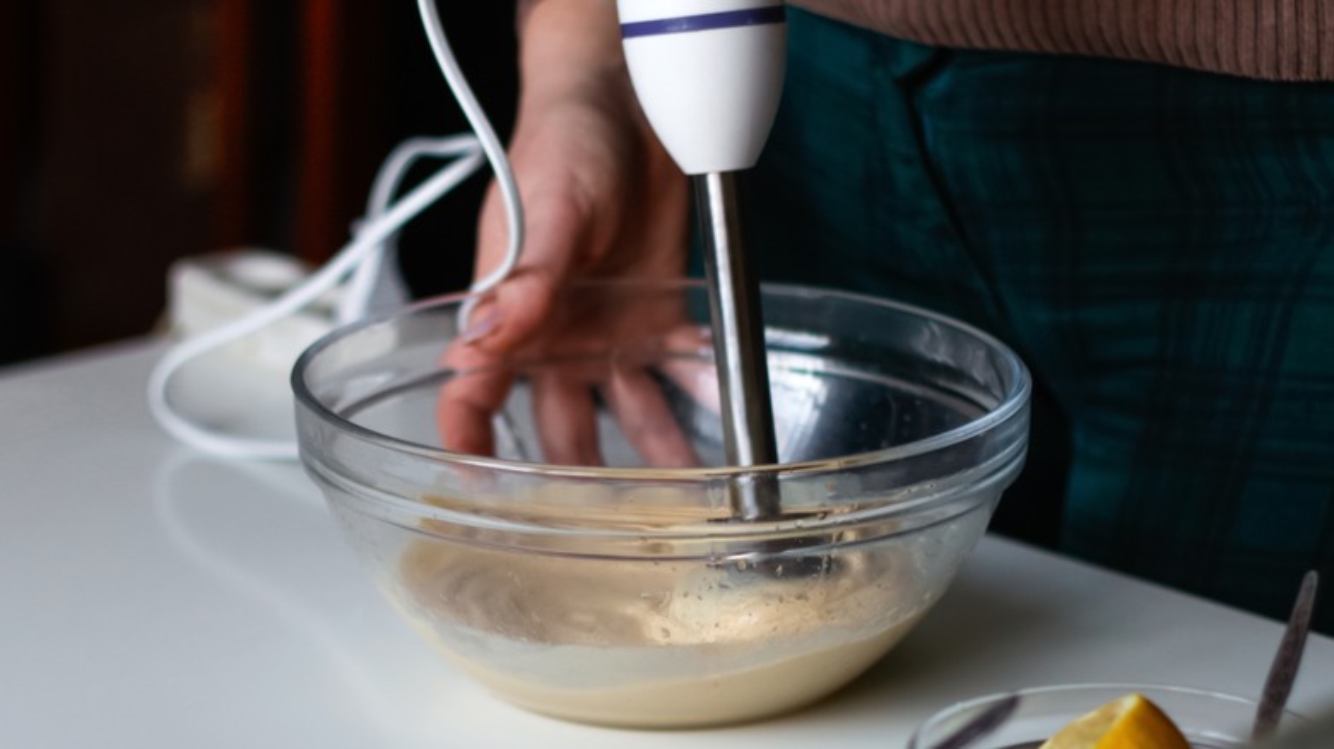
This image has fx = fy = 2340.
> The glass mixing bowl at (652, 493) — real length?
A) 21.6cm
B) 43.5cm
A
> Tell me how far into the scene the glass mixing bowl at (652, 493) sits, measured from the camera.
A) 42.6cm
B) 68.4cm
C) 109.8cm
B
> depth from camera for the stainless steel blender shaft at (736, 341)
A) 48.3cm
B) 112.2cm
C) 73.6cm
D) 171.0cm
C
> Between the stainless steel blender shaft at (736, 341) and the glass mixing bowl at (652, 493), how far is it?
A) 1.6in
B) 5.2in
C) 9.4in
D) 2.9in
D
